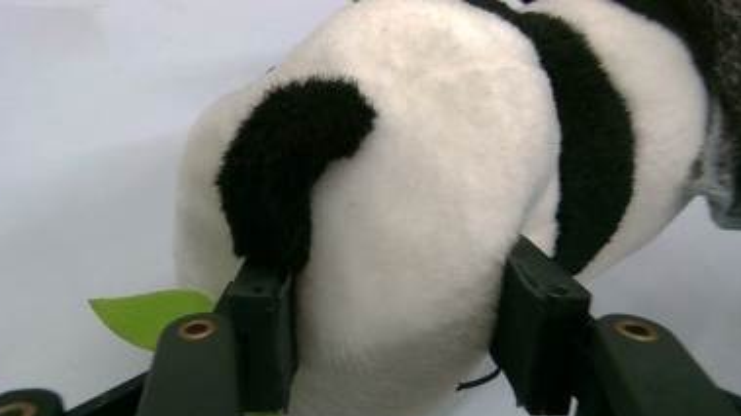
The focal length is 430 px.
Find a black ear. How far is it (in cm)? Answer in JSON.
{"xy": [290, 166], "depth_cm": 8.4}
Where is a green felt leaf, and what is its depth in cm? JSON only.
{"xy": [147, 313], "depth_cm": 12.2}
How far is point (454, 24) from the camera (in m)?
0.10
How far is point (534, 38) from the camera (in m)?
0.10
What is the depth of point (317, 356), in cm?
10.4
